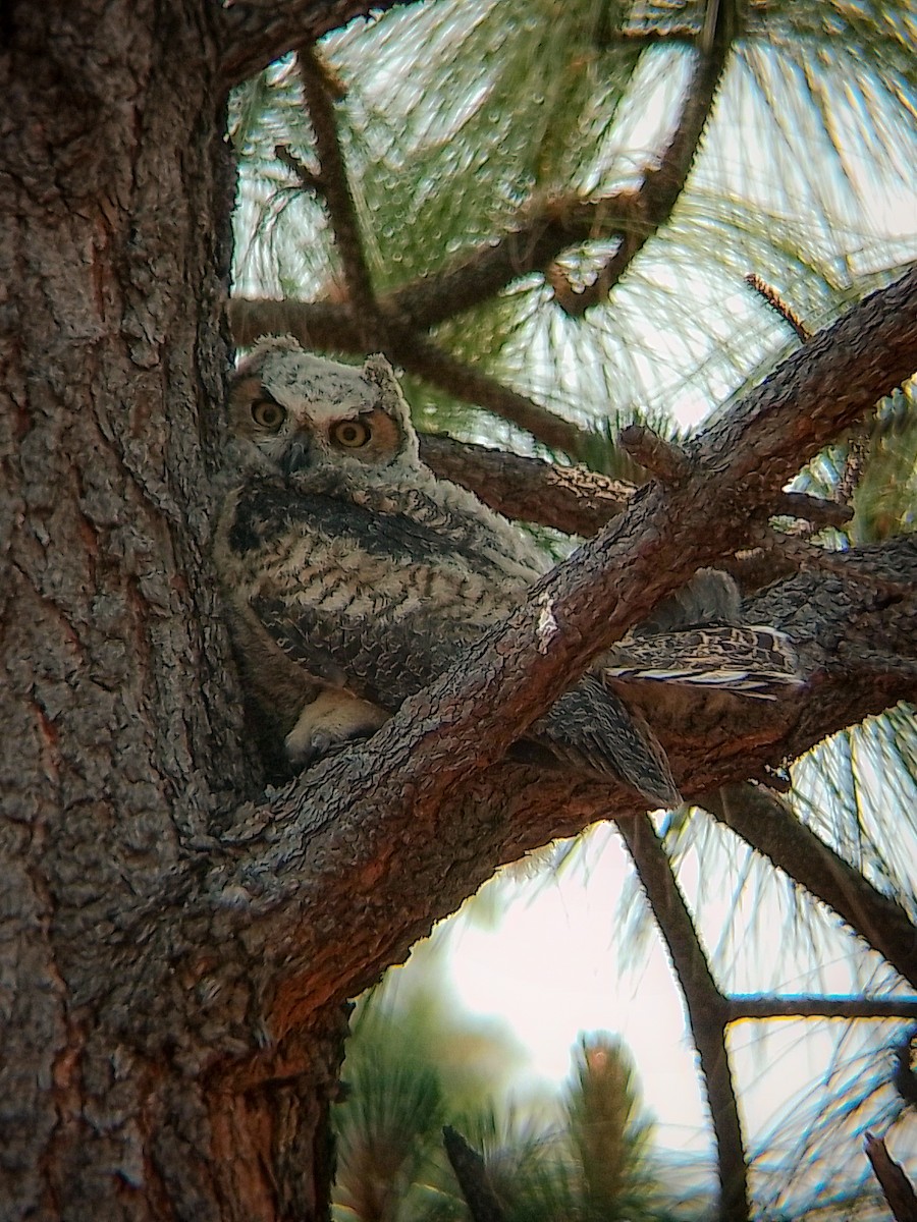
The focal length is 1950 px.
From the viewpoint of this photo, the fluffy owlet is 119.4 centimetres away.
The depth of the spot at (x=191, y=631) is 112.3 centimetres.
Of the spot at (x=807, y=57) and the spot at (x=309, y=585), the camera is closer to the spot at (x=309, y=585).
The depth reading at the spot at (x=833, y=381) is 96.9 centimetres.
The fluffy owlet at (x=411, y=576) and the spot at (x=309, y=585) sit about 6.3 centimetres from each other.
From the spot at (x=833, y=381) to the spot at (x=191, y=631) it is 39.5 centimetres.
